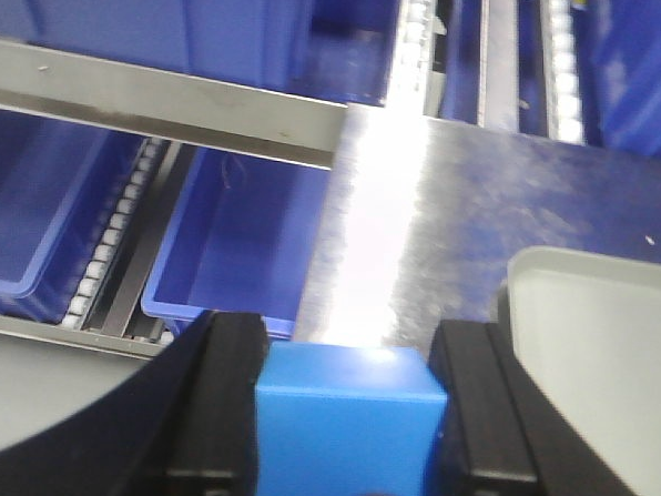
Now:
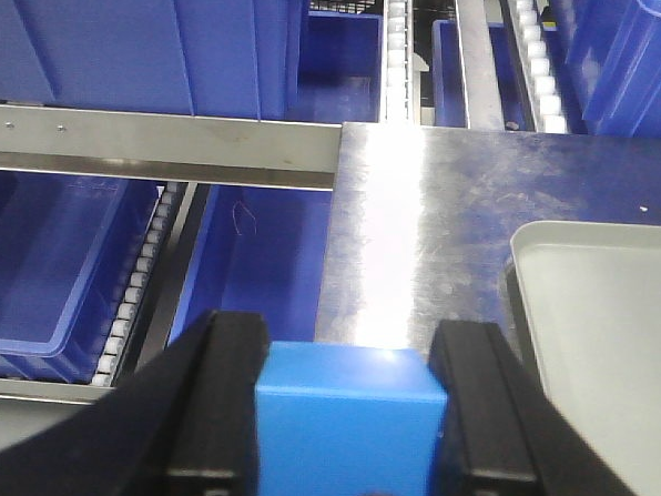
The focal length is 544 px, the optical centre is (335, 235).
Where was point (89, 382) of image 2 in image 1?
[59, 322]
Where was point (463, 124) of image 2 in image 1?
[474, 116]
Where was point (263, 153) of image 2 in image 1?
[259, 123]
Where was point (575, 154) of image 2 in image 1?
[587, 170]
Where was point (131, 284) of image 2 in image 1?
[110, 226]
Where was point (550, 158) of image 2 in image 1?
[561, 171]
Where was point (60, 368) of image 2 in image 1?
[29, 308]
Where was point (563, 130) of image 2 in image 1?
[578, 137]
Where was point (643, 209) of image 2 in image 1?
[650, 241]
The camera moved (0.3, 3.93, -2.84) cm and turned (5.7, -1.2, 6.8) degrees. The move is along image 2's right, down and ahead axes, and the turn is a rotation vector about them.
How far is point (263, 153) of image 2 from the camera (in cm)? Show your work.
Same point in image 1: (259, 123)
Lens distortion: small
With the camera's turn undone = (259, 123) rotated by (-5.7, 1.2, -6.8) degrees = (262, 187)
Parallax in y = 187 - 153 = 34 px
Pixels from centre = 187 - 235 = -48 px
Depth = (focal length × move down - pixels from centre × move ahead) / parallax = (544 × 3.93 - (-48) × (-2.84)) / 34 = (2137.92 - 136.32) / 34 = 2001.6 / 34 = 58.9 cm
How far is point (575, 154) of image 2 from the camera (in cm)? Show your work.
Same point in image 1: (587, 170)
Lens distortion: small
With the camera's turn undone = (587, 170) rotated by (-5.7, 1.2, -6.8) degrees = (592, 194)
Parallax in y = 194 - 154 = 40 px
Pixels from centre = 194 - 235 = -41 px
Depth = (focal length × move down - pixels from centre × move ahead) / parallax = (544 × 3.93 - (-41) × (-2.84)) / 40 = (2137.92 - 116.44) / 40 = 2021.48 / 40 = 50.5 cm
